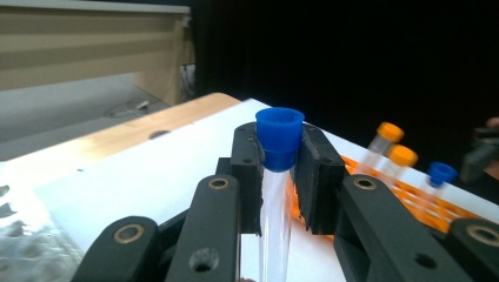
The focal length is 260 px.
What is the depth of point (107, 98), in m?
1.949
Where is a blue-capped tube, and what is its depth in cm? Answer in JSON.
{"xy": [274, 213], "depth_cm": 10.5}
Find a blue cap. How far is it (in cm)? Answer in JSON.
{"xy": [281, 148], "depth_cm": 9.6}
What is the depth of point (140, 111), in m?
1.835
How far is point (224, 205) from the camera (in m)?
0.064
